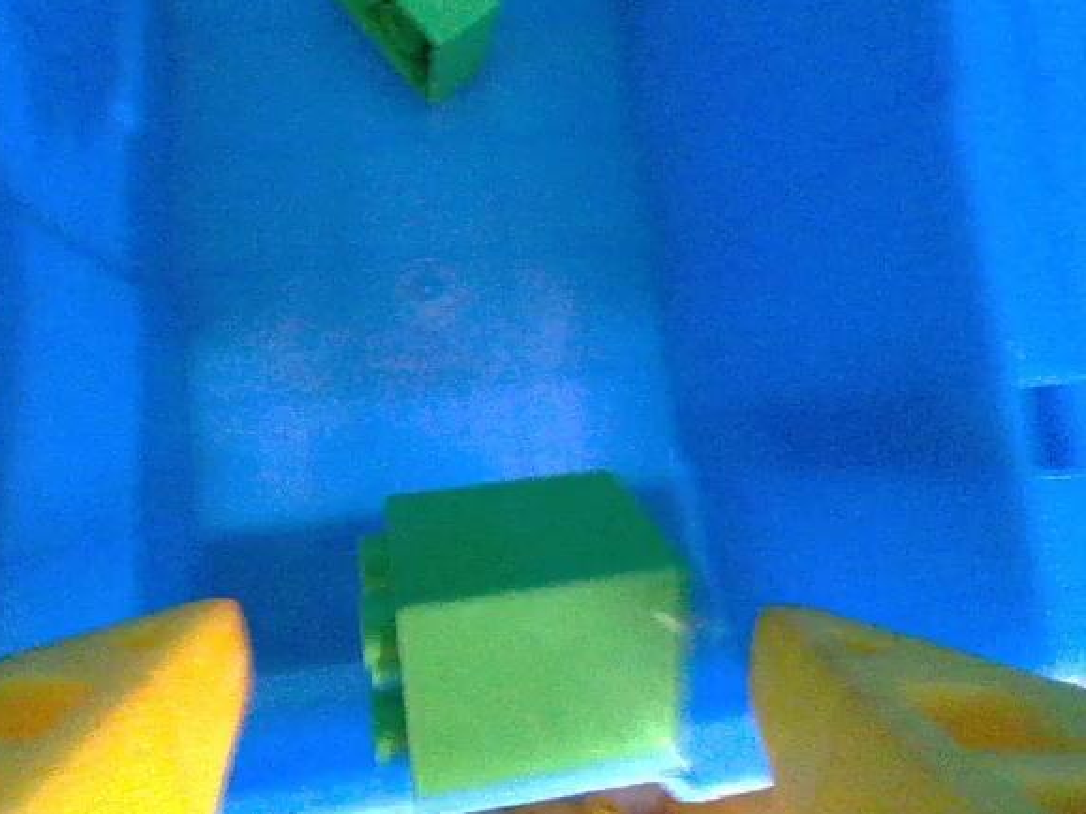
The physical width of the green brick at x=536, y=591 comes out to 3.4 centimeters.
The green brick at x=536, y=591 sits 8.4 centimeters from the camera.
